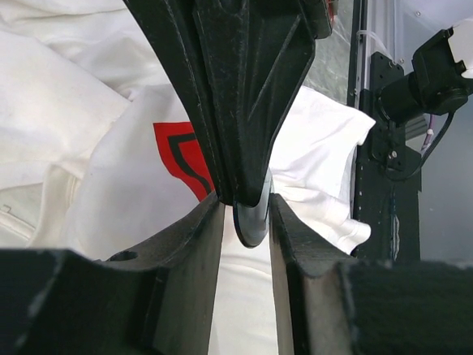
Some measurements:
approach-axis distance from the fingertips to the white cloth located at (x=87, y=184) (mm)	31
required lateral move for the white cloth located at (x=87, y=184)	left
